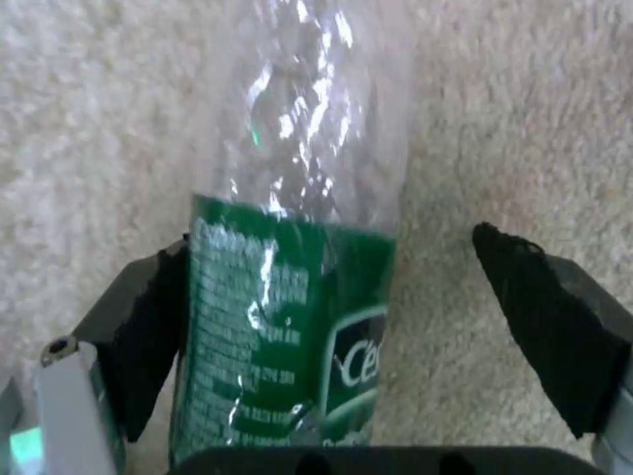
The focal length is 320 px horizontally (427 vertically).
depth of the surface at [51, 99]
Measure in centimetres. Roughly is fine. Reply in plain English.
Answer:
Seen from the camera, the surface at [51, 99] lies at a depth of 13 cm.
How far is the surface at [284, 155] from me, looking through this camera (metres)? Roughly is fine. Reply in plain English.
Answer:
From the lens, the surface at [284, 155] is about 0.08 m away.
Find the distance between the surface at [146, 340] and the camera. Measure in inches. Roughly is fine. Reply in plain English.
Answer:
From the viewpoint of this photo, the surface at [146, 340] is 3 in away.
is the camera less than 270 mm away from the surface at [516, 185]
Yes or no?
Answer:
yes
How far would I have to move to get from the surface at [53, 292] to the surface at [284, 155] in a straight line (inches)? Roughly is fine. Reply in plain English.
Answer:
In the real scene, the surface at [53, 292] and the surface at [284, 155] are separated by 5 in, point to point.
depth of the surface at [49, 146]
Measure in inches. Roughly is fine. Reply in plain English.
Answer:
From where the picture was taken, the surface at [49, 146] is about 5 in away.
